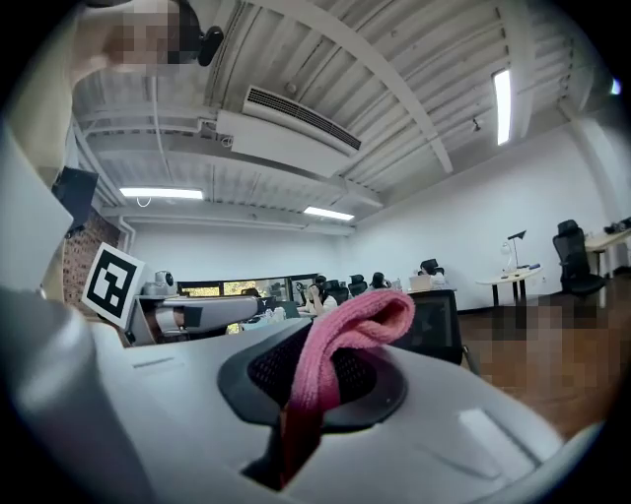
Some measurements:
Q: closer one? the spot at pixel (376, 283) / the spot at pixel (289, 203)
A: spot at pixel (376, 283)
Q: closer one? the spot at pixel (185, 215) / the spot at pixel (216, 281)
A: spot at pixel (185, 215)
Q: closer one? the spot at pixel (407, 139) / the spot at pixel (357, 170)
A: spot at pixel (407, 139)
Q: How far is the spot at pixel (264, 163) from me, looking through this camera? Use m. A rough figure will do. Number only.
A: 1.7
Q: The spot at pixel (185, 215) and the spot at pixel (407, 139): distance? Use m. A rough figure will do. Number only.
A: 3.7
